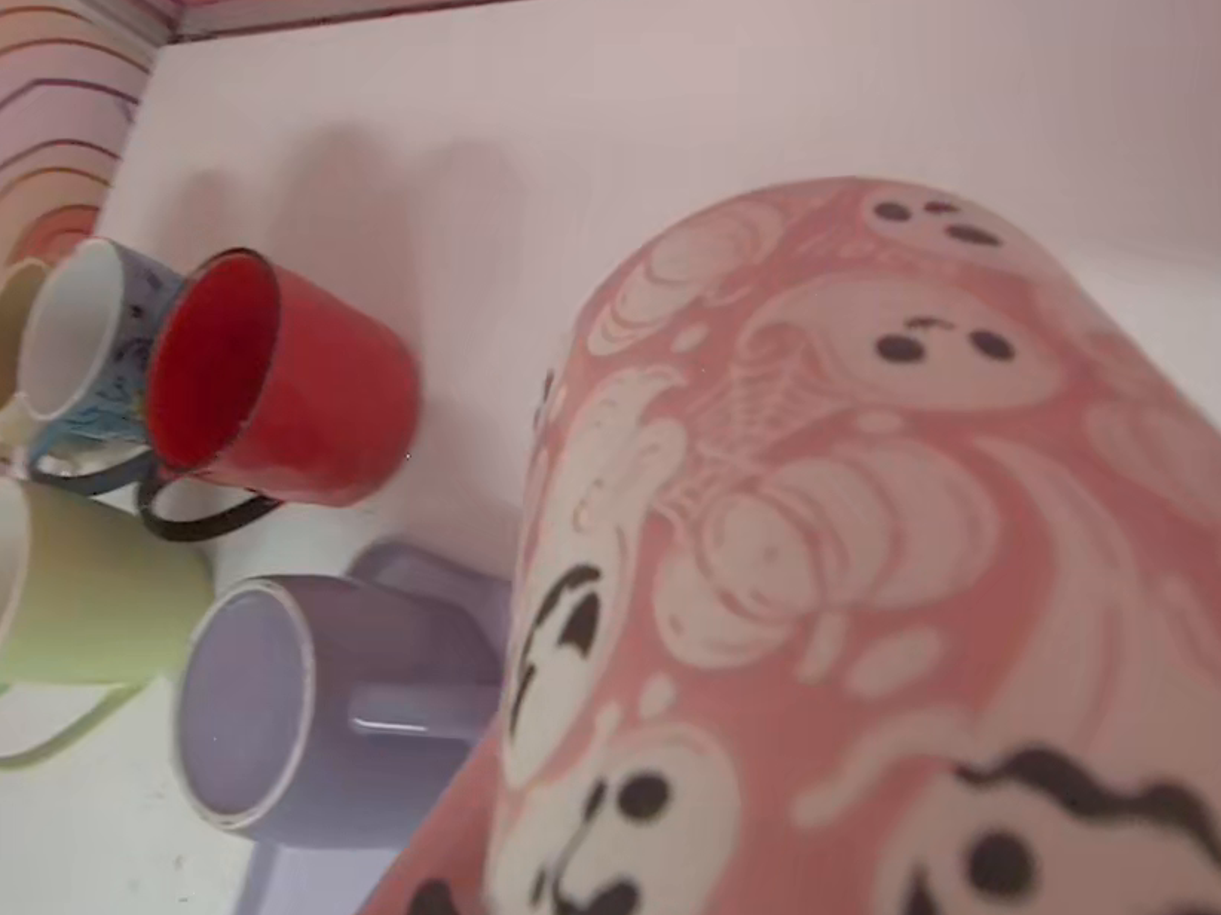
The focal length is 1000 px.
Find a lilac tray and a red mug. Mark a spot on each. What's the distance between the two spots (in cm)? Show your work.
Lilac tray: pixel (303, 890), depth ~ 40.2 cm
Red mug: pixel (284, 382), depth ~ 37.8 cm
Difference in the image plane ~ 19.2 cm
Depth difference = 40.2 - 37.8 = 2.4 cm
Total distance = sqrt(difference in the image plane**2 + depth difference**2) = sqrt(19.2**2 + 2.4**2) = 19.3 cm
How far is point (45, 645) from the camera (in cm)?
42.9
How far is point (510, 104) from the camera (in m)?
0.463
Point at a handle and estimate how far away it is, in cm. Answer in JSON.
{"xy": [57, 741], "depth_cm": 54.3}
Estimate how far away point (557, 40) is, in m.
0.453
